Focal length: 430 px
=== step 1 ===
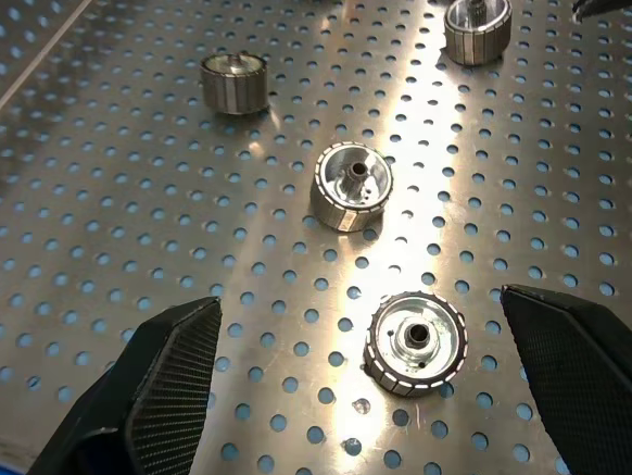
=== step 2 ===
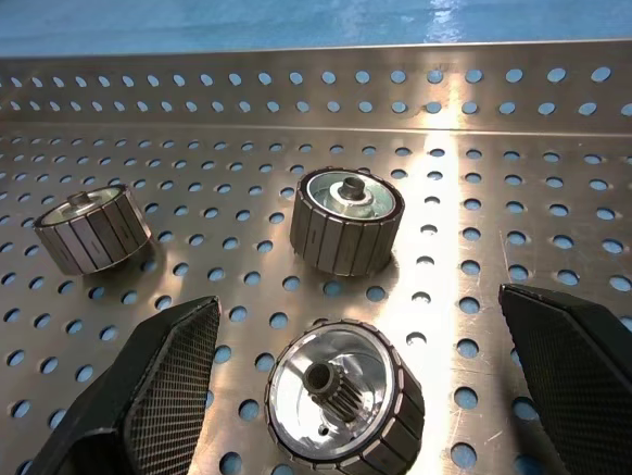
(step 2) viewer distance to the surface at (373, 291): 154 millimeters.
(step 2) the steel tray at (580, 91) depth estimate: 177 millimeters.
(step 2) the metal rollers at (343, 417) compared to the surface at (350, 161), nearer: The metal rollers at (343, 417).
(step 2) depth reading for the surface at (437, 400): 121 millimeters.
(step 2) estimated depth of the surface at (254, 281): 167 millimeters.
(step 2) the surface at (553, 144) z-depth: 189 millimeters.
